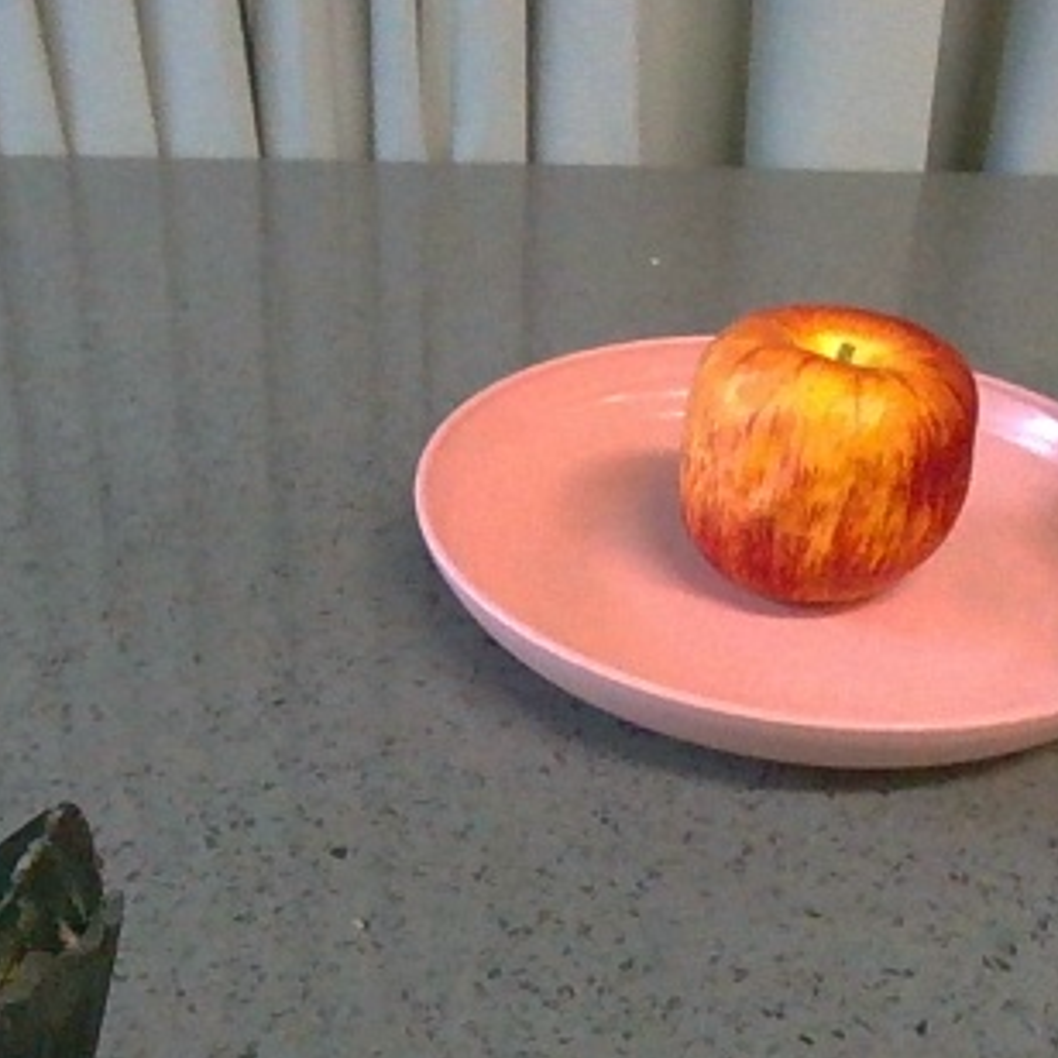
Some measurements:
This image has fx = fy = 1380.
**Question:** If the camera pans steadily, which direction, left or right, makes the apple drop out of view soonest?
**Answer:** left

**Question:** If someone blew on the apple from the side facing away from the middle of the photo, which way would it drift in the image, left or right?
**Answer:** left

